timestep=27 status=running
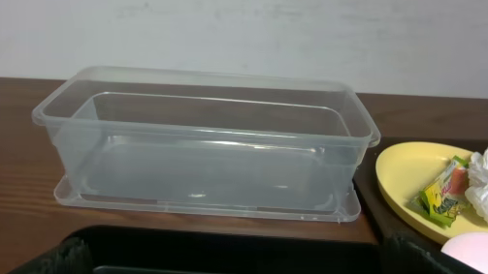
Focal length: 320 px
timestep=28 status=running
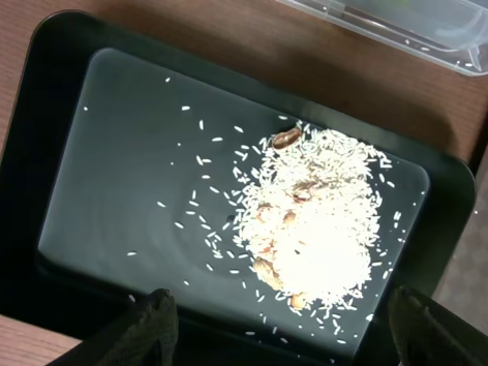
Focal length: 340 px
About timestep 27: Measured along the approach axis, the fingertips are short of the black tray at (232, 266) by 0.12 m.
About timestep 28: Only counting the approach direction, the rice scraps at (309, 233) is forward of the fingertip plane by 0.12 m.
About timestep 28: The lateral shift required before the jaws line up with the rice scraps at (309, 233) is 0.02 m to the right.
